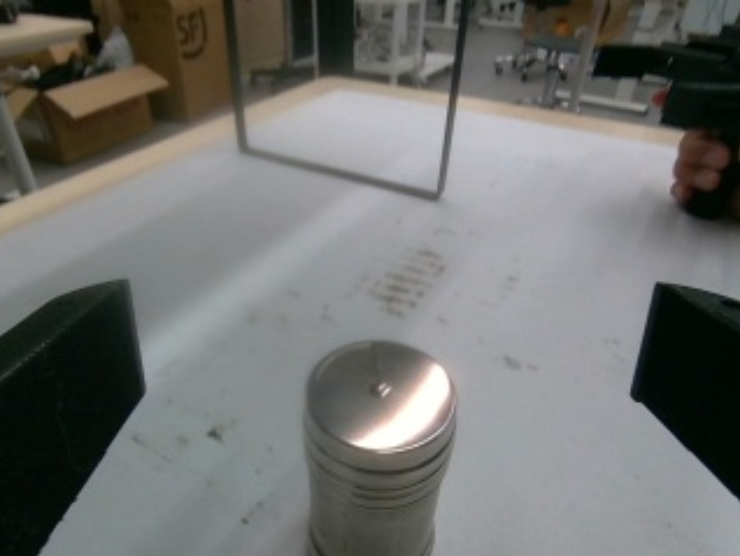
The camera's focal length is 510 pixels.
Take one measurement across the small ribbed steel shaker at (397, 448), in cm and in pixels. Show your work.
Physical size ≈ 3.7 cm
Opposite edges: (306, 448), (452, 448)
Apparent size = 452 - 306 = 146 px
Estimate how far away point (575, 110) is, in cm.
161.4
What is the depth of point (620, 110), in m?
2.721
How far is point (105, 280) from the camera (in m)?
0.304
